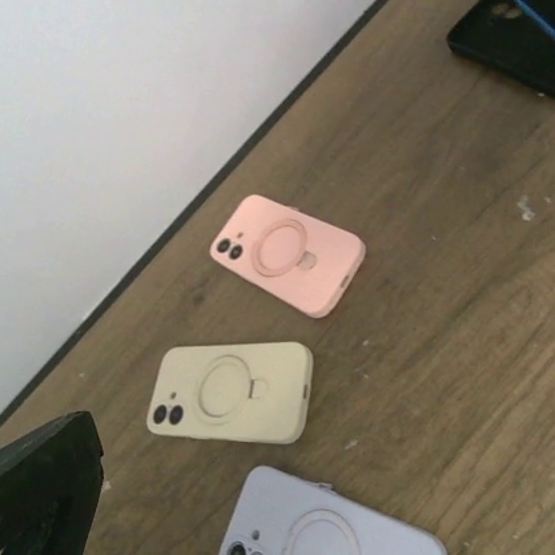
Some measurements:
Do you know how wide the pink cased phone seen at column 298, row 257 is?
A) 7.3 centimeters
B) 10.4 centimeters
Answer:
A)
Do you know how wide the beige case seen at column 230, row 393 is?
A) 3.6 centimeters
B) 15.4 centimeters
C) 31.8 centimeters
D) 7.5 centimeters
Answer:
D)
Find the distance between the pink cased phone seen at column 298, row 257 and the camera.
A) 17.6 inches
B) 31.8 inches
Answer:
A)
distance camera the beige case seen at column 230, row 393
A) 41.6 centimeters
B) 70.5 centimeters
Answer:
A)
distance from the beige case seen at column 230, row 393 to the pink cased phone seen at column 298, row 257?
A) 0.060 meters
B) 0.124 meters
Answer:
B)
